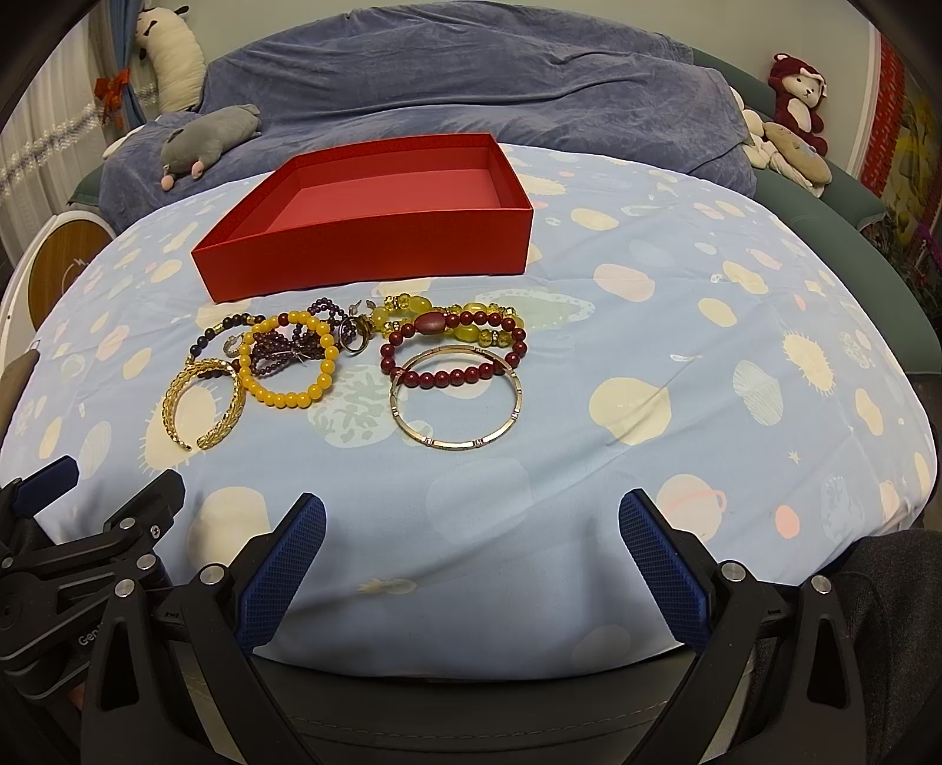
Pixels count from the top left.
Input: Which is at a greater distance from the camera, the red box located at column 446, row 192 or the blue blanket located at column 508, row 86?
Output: My answer is the blue blanket.
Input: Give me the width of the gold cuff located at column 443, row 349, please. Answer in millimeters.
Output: My estimate is 64 millimeters.
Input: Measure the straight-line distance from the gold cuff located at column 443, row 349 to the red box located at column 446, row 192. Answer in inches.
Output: The distance is about 9.0 inches.
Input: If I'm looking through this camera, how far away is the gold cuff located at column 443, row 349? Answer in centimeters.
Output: Roughly 19.1 centimeters from the viewpoint.
